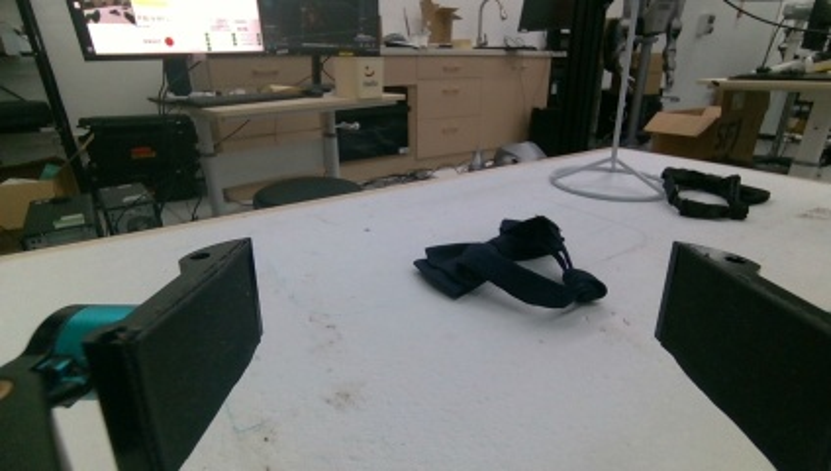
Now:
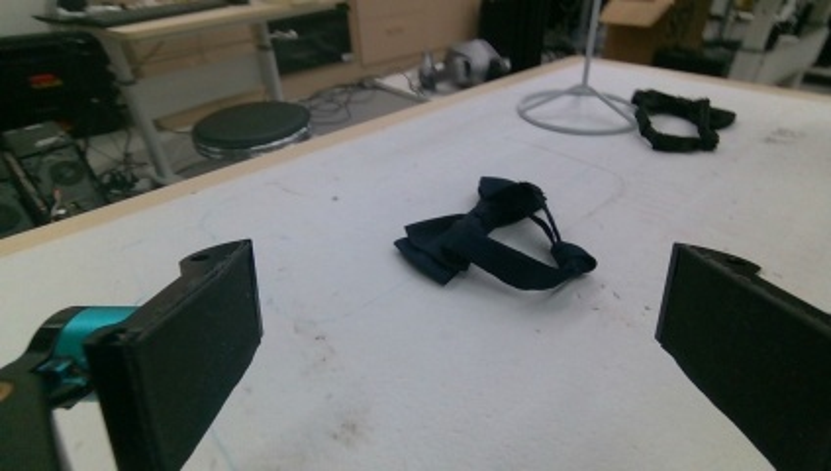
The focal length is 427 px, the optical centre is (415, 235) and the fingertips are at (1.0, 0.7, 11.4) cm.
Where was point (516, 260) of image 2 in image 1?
[526, 276]
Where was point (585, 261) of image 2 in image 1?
[594, 286]
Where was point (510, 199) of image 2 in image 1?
[529, 235]
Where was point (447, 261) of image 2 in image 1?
[460, 278]
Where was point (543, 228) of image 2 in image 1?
[557, 259]
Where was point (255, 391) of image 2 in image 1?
[263, 359]
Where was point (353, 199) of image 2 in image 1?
[384, 231]
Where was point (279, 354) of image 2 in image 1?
[290, 335]
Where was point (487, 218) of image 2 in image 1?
[503, 247]
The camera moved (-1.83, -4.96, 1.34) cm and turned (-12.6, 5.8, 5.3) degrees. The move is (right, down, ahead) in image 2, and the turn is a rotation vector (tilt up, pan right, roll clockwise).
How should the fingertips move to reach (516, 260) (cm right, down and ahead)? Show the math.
In image 1: (526, 276)
Lens distortion: small
Corrected for the turn = (526, 276) rotated by (12.6, -5.8, -5.3) degrees = (480, 174)
Disparity in y = 174 − 260 = -86 px
Pixels from centre = 174 − 235 = -61 px
Depth = (focal length × move down − pixels from centre × move ahead) / disparity = (427 × (-4.96) − (-61) × 1.34) / (-86) = (-2117.92 − (-81.74)) / (-86) = -2036.18 / (-86) = 23.7 cm
Right of the camera = (x − centre x) × depth / focal length = (516 − 415) × 23.7 / 427 = 5.6 cm
Down from the camera = (y − centre y) × depth / focal length = (260 − 235) × 23.7 / 427 = 1.4 cm
Offset = (right, down, depth) − fingertips = (5.6, 1.4, 23.7) − (1.0, 0.7, 11.4) = (4.6, 0.7, 12.3) cm
Between the fingers? no
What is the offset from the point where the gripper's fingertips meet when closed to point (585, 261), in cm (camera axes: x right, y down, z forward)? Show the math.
In image 1: (594, 286)
Lens distortion: small
Corrected for the turn = (594, 286) rotated by (12.6, -5.8, -5.3) degrees = (545, 177)
Disparity in y = 177 − 261 = -84 px
Pixels from centre = 177 − 235 = -58 px
Depth = (focal length × move down − pixels from centre × move ahead) / disparity = (427 × (-4.96) − (-58) × 1.34) / (-84) = (-2117.92 − (-77.72)) / (-84) = -2040.2 / (-84) = 24.3 cm
Right of the camera = (x − centre x) × depth / focal length = (585 − 415) × 24.3 / 427 = 9.7 cm
Down from the camera = (y − centre y) × depth / focal length = (261 − 235) × 24.3 / 427 = 1.5 cm
Offset = (right, down, depth) − fingertips = (9.7, 1.5, 24.3) − (1.0, 0.7, 11.4) = (8.7, 0.8, 12.9) cm
Between the fingers? no
